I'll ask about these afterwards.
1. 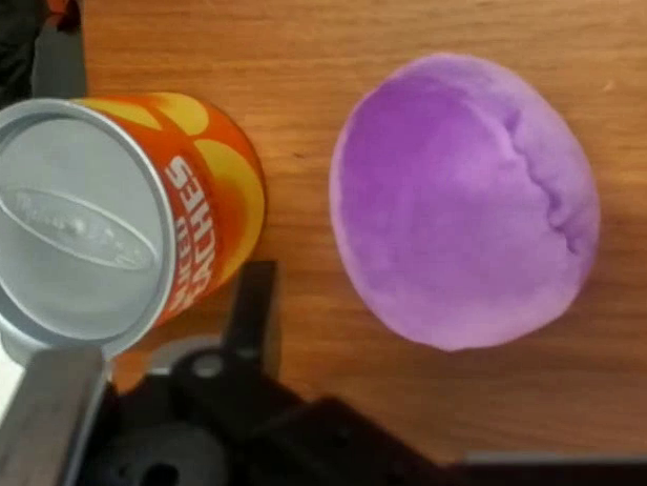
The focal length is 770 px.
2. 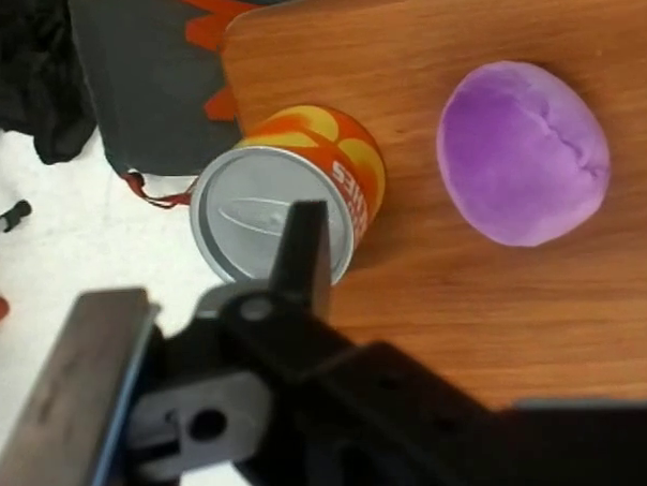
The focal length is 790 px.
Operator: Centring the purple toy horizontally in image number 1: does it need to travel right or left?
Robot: left
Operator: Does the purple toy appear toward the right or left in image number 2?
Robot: right
